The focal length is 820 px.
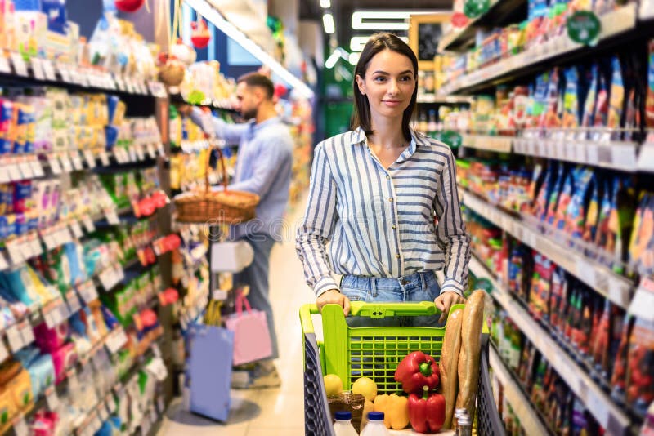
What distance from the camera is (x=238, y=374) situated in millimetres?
5133

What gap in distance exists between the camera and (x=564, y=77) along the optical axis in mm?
3146

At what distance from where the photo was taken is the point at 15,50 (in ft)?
9.18

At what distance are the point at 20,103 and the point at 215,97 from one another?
10.8 feet

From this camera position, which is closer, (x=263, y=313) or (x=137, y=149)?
(x=137, y=149)

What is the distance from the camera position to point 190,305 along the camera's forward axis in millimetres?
5305

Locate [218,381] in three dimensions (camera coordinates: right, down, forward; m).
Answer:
(-0.59, 0.89, 4.46)

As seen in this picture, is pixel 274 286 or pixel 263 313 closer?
pixel 263 313

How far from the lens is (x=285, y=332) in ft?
21.2

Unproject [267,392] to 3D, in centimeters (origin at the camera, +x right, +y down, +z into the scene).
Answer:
(-36, 107, 504)

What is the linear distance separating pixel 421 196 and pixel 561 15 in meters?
0.95

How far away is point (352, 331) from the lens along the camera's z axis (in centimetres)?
223

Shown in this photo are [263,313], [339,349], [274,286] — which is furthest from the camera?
[274,286]

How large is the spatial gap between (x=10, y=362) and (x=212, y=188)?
8.03 feet

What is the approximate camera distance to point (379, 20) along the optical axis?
849 inches

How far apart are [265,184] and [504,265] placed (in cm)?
171

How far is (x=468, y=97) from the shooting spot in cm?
708

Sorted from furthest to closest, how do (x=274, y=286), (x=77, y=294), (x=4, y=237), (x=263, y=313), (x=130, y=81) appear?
1. (x=274, y=286)
2. (x=263, y=313)
3. (x=130, y=81)
4. (x=77, y=294)
5. (x=4, y=237)

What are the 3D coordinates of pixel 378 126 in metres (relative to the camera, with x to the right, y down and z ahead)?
(0.16, -0.28, 2.48)

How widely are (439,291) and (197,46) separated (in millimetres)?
3125

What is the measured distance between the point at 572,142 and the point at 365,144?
0.65 meters

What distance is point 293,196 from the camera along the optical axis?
48.5 ft

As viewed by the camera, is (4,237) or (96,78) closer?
(4,237)
